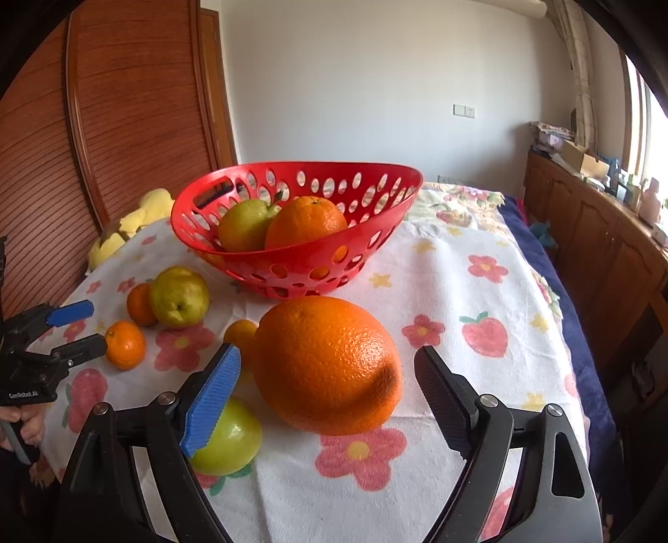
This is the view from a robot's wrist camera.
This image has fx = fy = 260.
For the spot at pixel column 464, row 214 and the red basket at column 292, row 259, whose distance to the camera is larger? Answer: The spot at pixel column 464, row 214.
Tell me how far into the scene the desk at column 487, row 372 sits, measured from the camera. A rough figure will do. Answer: Roughly 0.16 m.
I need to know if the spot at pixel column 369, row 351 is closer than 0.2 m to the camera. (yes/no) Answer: Yes.
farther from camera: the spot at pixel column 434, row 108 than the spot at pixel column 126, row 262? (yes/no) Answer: Yes.
